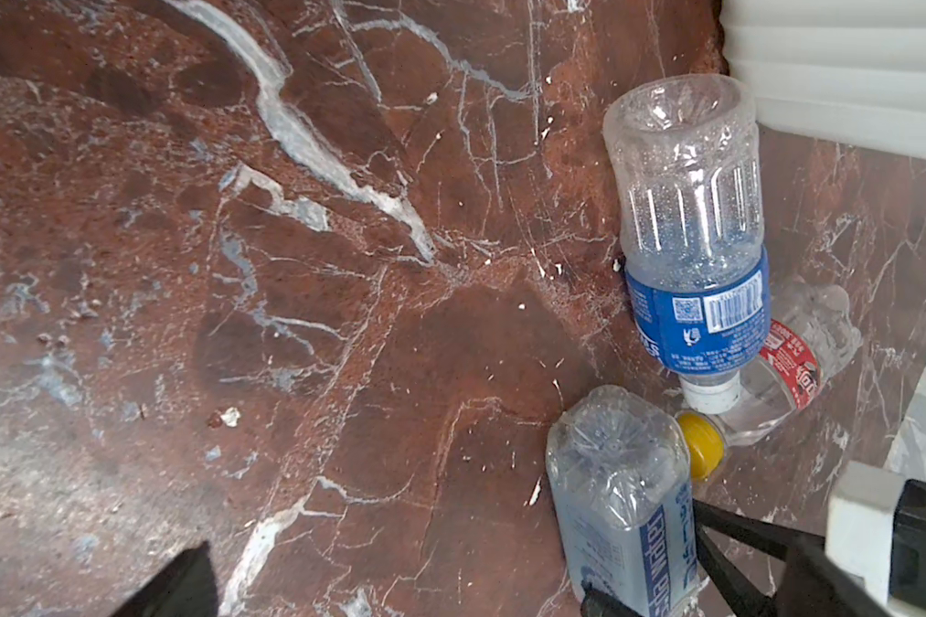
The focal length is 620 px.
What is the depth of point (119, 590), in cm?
18.5
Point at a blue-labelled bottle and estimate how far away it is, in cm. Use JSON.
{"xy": [678, 132], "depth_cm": 24.2}
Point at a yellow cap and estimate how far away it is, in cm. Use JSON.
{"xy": [703, 436], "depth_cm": 32.5}
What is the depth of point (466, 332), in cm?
25.5
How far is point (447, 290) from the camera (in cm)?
24.4
